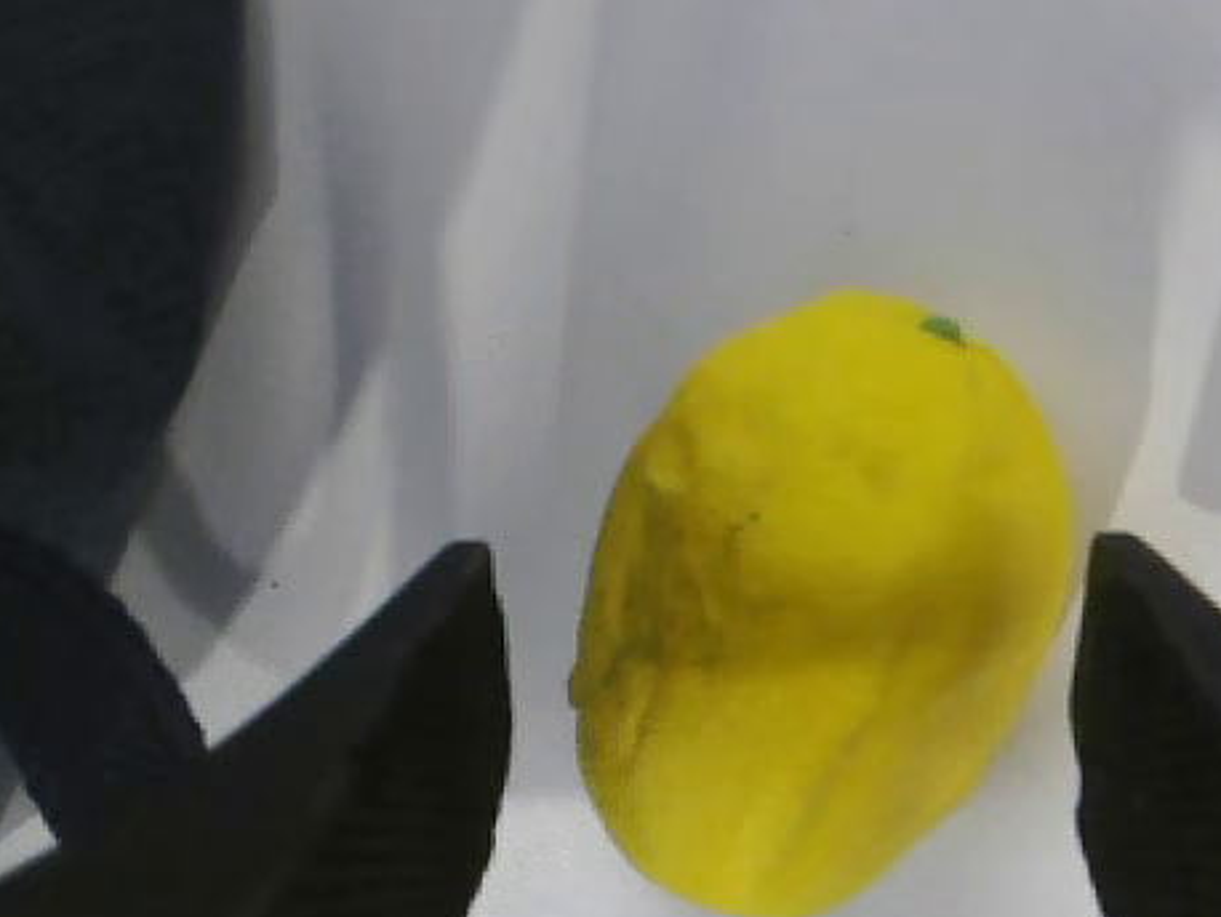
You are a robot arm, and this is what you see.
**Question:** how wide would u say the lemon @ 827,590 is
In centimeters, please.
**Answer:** 5.0 cm

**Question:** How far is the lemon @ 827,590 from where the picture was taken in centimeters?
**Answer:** 12.4 cm

